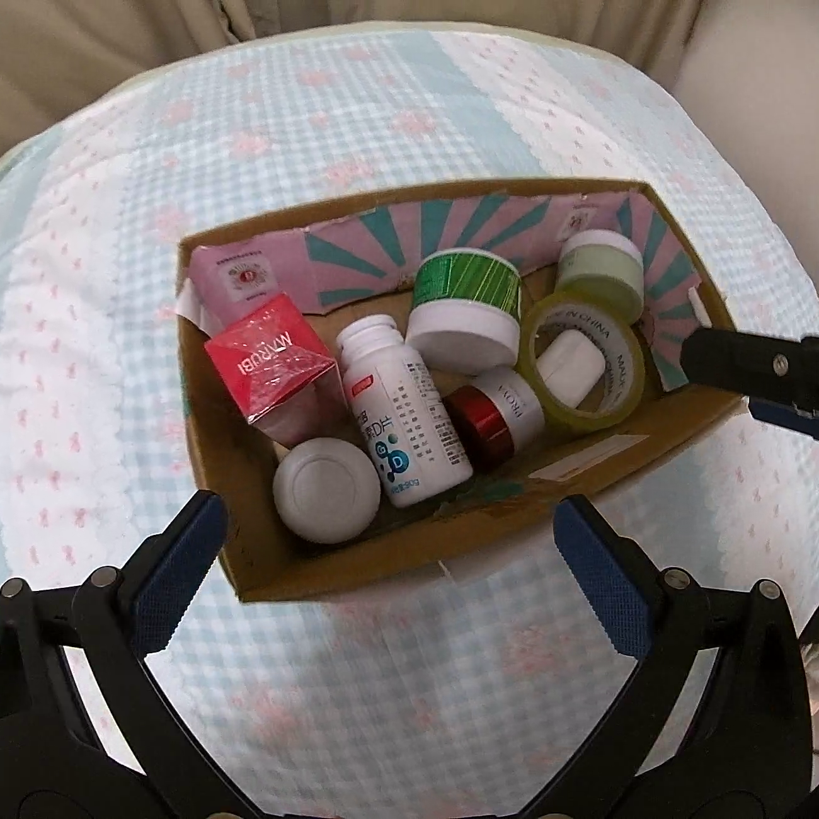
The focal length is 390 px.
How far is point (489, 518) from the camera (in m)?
0.160
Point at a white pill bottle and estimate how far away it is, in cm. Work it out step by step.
Position in the image: (405, 410)
Opposite edges: (357, 320), (435, 494)
Span in pixels = sqrt((435 - 357)^2 + (494 - 320)^2) = 191 px
Actual span: about 10.9 cm
Distance from the camera = focal length * actual span / span in pixels = 390 * 10.9 / 191 = 22.3 cm
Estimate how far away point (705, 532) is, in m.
0.226
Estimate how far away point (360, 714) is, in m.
0.184
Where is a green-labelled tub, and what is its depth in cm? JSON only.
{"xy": [465, 300], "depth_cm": 21.0}
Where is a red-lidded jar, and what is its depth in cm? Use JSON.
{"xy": [493, 413], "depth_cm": 20.8}
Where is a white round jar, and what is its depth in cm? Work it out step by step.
Position in the image: (326, 498)
Opposite edges: (273, 491), (380, 491)
Span in pixels = 380 - 273 = 107 px
Actual span: about 5.7 cm
Distance from the camera = focal length * actual span / span in pixels = 390 * 5.7 / 107 = 20.8 cm
